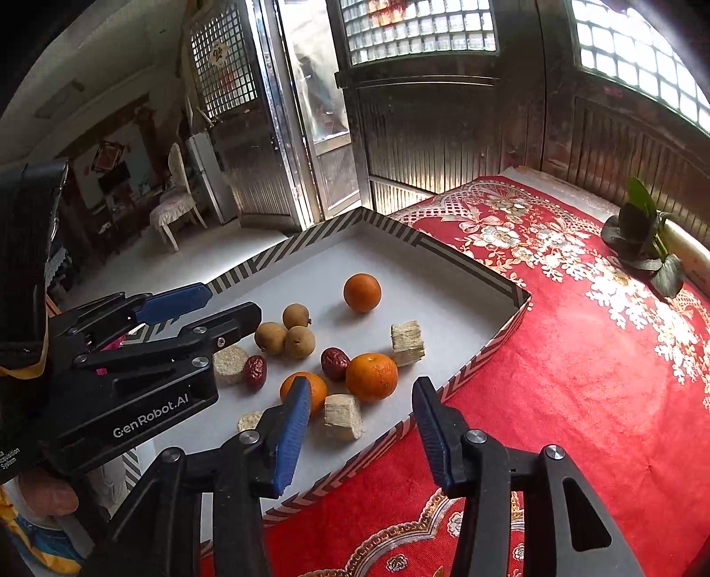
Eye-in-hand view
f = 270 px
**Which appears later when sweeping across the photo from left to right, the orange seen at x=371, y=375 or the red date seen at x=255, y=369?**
the orange

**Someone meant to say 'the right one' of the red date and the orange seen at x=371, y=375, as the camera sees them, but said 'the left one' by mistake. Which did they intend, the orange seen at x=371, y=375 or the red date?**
the orange

